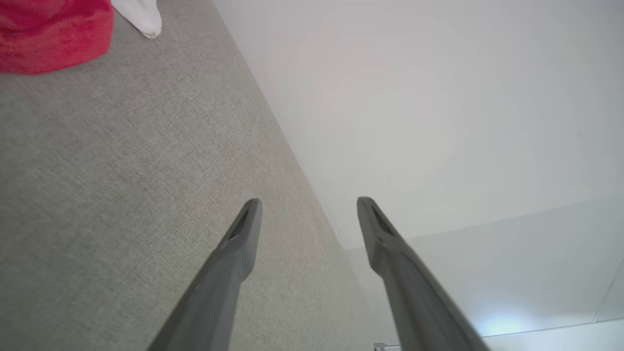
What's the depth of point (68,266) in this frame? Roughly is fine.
11 cm, roughly.
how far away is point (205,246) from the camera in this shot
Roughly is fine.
The camera is 18 cm from point (205,246).
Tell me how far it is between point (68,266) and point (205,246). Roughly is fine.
Roughly 8 cm.
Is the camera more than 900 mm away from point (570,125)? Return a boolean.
False
